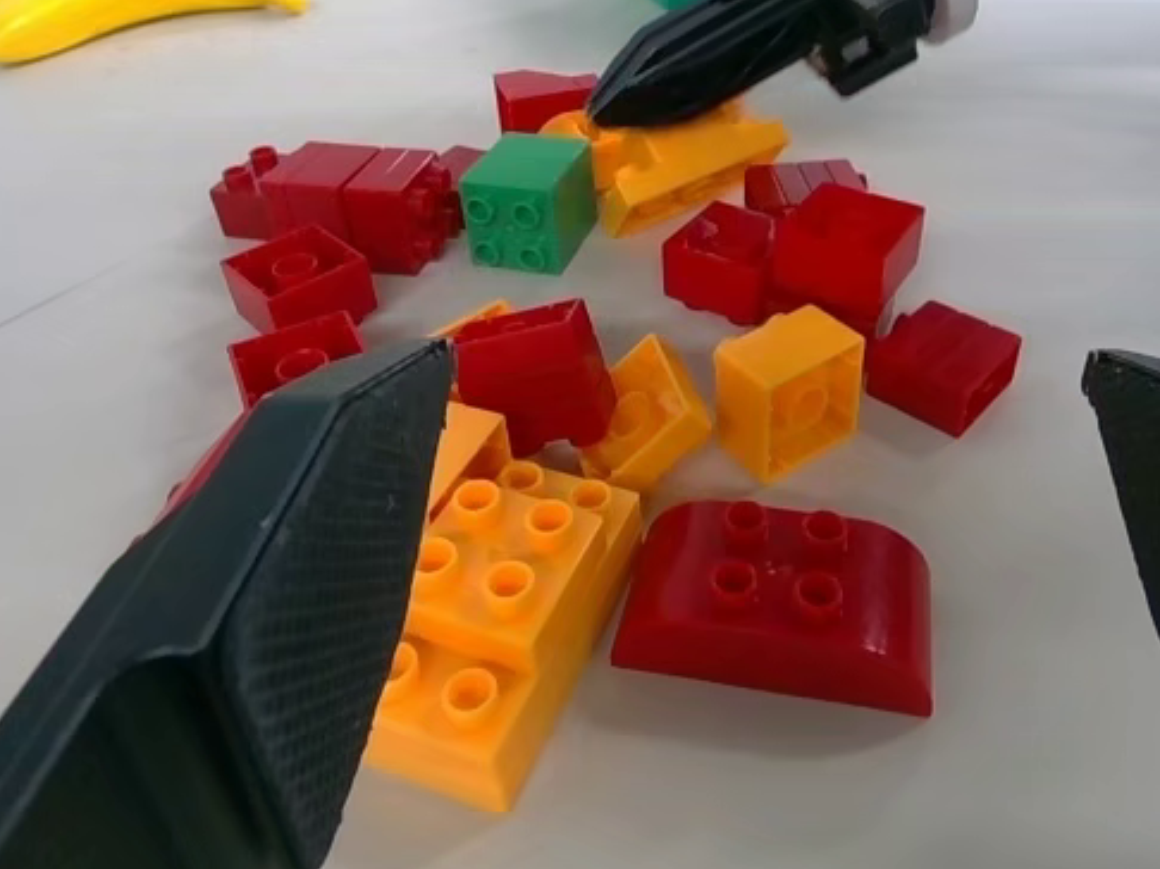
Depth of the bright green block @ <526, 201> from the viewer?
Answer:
Relative to the camera, the bright green block @ <526, 201> sits at a depth of 0.282 m.
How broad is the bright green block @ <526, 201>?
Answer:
A gripper closing on the bright green block @ <526, 201> needs an opening of about 0.045 m.
